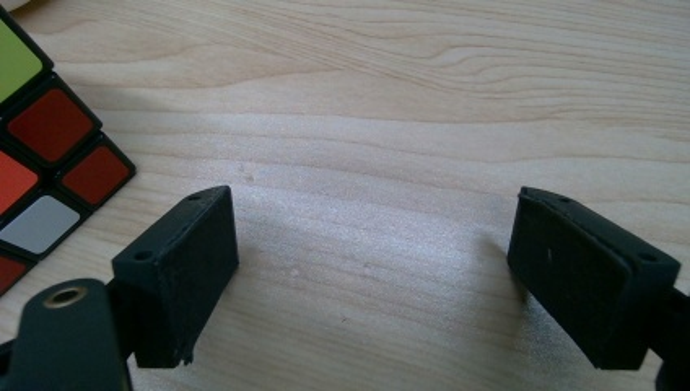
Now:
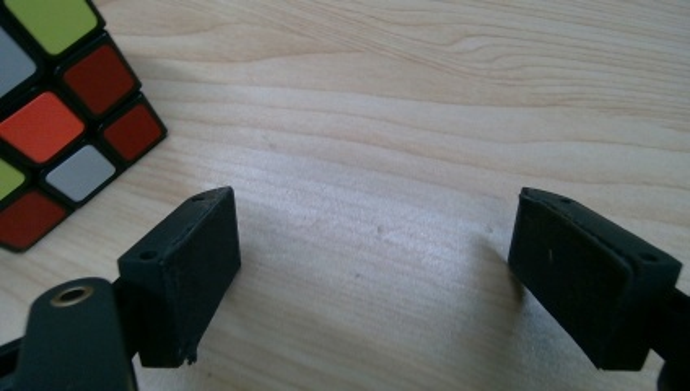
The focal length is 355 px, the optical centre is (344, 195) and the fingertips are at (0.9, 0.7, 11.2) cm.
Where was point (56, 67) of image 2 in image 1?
[0, 118]
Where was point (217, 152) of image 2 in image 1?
[190, 188]
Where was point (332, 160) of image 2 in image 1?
[314, 191]
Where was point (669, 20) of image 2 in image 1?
[657, 21]
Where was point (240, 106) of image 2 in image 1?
[213, 136]
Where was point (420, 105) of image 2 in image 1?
[404, 125]
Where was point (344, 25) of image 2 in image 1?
[320, 41]
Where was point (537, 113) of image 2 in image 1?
[527, 128]
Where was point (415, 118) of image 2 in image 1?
[400, 139]
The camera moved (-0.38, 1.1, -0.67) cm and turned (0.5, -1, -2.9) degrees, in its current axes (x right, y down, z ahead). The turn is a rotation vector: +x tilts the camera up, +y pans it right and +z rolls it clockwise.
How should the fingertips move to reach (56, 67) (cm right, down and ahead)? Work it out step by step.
Same point in image 1: (0, 118)
Lens distortion: small
With the camera's turn undone = (0, 118) rotated by (-0.5, 1, 2.9) degrees = (17, 106)
Shift in x = 17 - 56 = -39 px
Pixels from centre = 17 - 344 = -327 px
Depth = (focal length * move right - pixels from centre * move ahead) / shift = (355 * (-0.38) - (-327) * (-0.67)) / (-39) = (-134.9 - 219.09) / (-39) = -353.99 / (-39) = 9.1 cm
Right of the camera = (x - centre x) * depth / focal length = (56 - 344) * 9.1 / 355 = -7.4 cm
Down from the camera = (y - centre y) * depth / focal length = (67 - 195) * 9.1 / 355 = -3.3 cm
Offset = (right, down, depth) - fingertips = (-7.4, -3.3, 9.1) - (0.9, 0.7, 11.2) = (-8.3, -4.0, -2.1) cm
Between the fingers? no
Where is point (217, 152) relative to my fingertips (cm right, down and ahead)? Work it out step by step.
Same point in image 1: (190, 188)
Lens distortion: small
With the camera's turn undone = (190, 188) rotated by (-0.5, 1, 2.9) degrees = (198, 184)
Shift in y = 184 - 152 = 32 px
Pixels from centre = 184 - 195 = -11 px
Depth = (focal length * move down - pixels from centre * move ahead) / shift = (355 * 1.1 - (-11) * (-0.67)) / 32 = (390.5 - 7.37) / 32 = 383.13 / 32 = 12.0 cm
Right of the camera = (x - centre x) * depth / focal length = (217 - 344) * 12.0 / 355 = -4.3 cm
Down from the camera = (y - centre y) * depth / focal length = (152 - 195) * 12.0 / 355 = -1.5 cm
Offset = (right, down, depth) - fingertips = (-4.3, -1.5, 12.0) - (0.9, 0.7, 11.2) = (-5.2, -2.2, 0.8) cm
Between the fingers? no
